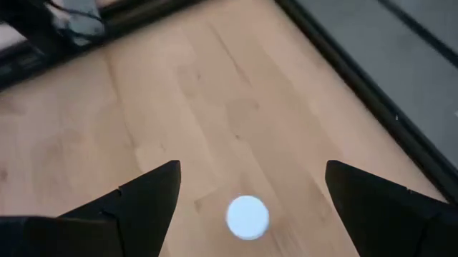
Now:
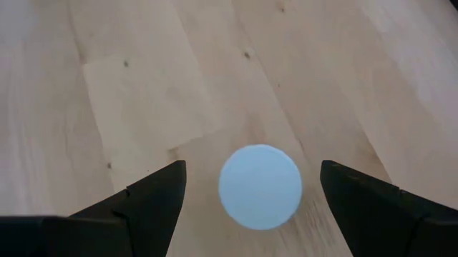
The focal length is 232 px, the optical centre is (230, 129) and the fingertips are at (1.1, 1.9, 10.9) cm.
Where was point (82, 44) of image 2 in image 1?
[133, 136]
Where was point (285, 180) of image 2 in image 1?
[259, 213]
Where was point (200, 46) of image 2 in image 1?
[207, 132]
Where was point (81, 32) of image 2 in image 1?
[132, 128]
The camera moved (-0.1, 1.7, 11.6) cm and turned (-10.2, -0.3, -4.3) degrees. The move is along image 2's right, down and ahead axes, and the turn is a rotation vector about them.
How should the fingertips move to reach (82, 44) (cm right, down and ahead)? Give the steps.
Same point in image 1: (133, 136)
Lens distortion: small
Corrected for the turn = (133, 136) rotated by (10.2, 0.3, 4.3) degrees = (134, 87)
Shift in x = 134 - 82 = 52 px
Pixels from centre = 134 - 230 = -96 px
Depth = (focal length * move right - pixels from centre * move ahead) / shift = (232 * (-0.1) - (-96) * 11.6) / 52 = (-23.2 - (-1113.6)) / 52 = 1090.4 / 52 = 21.0 cm
Right of the camera = (x - centre x) * depth / focal length = (82 - 230) * 21.0 / 232 = -13.4 cm
Down from the camera = (y - centre y) * depth / focal length = (44 - 129) * 21.0 / 232 = -7.7 cm
From the fingertips = (right, down, depth) - fingertips = (-13.4, -7.7, 21.0) - (1.1, 1.9, 10.9) = (-14.5, -9.6, 10.1) cm
Between the fingers? no
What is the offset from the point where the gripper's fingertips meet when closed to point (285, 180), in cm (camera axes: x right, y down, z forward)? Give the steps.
Same point in image 1: (259, 213)
Lens distortion: small
Corrected for the turn = (259, 213) rotated by (10.2, 0.3, 4.3) degrees = (254, 171)
Shift in x = 254 - 285 = -31 px
Pixels from centre = 254 - 230 = 24 px
Depth = (focal length * move right - pixels from centre * move ahead) / shift = (232 * (-0.1) - 24 * 11.6) / (-31) = (-23.2 - 278.4) / (-31) = -301.6 / (-31) = 9.7 cm
Right of the camera = (x - centre x) * depth / focal length = (285 - 230) * 9.7 / 232 = 2.3 cm
Down from the camera = (y - centre y) * depth / focal length = (180 - 129) * 9.7 / 232 = 2.1 cm
From the fingertips = (right, down, depth) - fingertips = (2.3, 2.1, 9.7) - (1.1, 1.9, 10.9) = (1.2, 0.2, -1.2) cm
Between the fingers? yes
